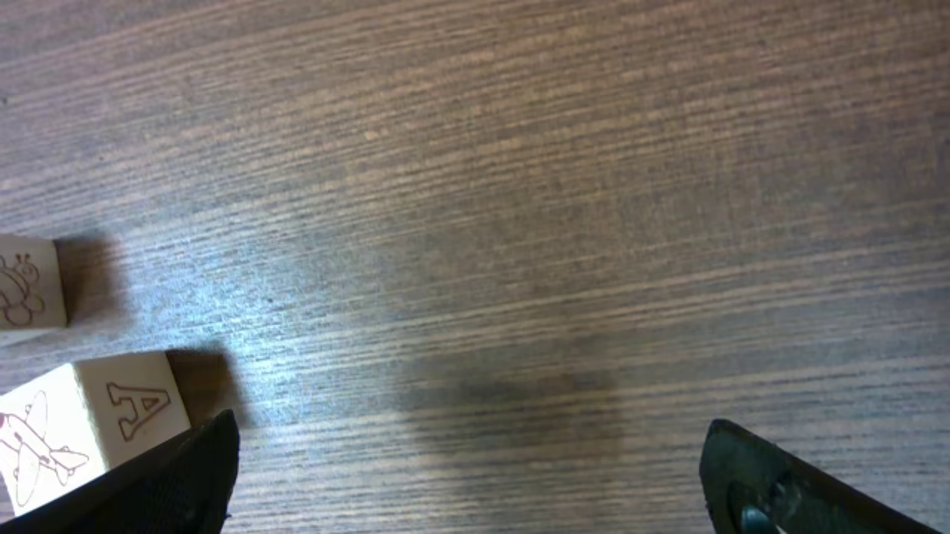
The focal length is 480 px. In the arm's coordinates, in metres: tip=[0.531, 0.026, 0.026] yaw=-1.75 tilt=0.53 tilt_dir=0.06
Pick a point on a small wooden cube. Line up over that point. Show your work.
Small wooden cube: pixel (31, 288)
Spot straight below the gripper: (487, 408)
Error right in the picture ≈ -0.137 m
Error up in the picture ≈ 0.032 m
Picture right, in the arm's axes = (cos(yaw), sin(yaw)) = (cos(-1.75), sin(-1.75)) = (-0.178, -0.984)
Picture up, in the arm's axes = (-sin(yaw), cos(yaw)) = (0.984, -0.178)
Move = error right × picture right + error up × picture up = -0.137 × (-0.178, -0.984) + 0.032 × (0.984, -0.178) = (0.056, 0.129) m
Goal = tip + move = (0.531, 0.026) + (0.056, 0.129) = (0.587, 0.155) m
Length of the move = √(0.056² + 0.129²) = 0.141 m
Lined up already (within 0.02 m)? 0.141 ≥ 0.02, so no
